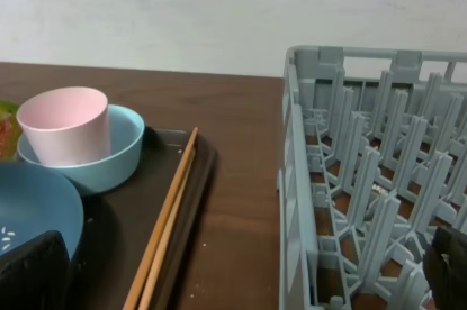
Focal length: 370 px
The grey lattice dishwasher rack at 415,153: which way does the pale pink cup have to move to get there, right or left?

right

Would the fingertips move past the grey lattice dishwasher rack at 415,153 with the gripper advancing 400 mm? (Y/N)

Y.

